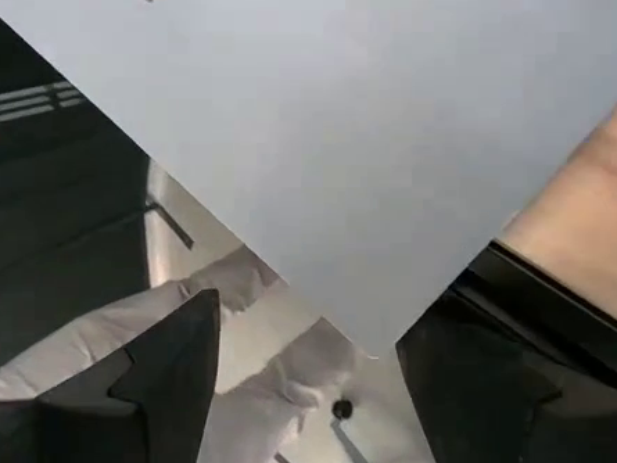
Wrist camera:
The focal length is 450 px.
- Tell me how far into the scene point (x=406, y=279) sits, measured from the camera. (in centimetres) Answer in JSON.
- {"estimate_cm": 9.4}
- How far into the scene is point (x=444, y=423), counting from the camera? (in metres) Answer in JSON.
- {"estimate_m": 0.083}
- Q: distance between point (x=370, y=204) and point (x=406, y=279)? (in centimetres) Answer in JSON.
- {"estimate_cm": 1.7}
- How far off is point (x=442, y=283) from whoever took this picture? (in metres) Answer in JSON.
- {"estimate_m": 0.090}
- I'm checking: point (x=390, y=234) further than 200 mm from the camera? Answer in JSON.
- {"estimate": false}
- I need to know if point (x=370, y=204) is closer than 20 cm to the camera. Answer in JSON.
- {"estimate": true}
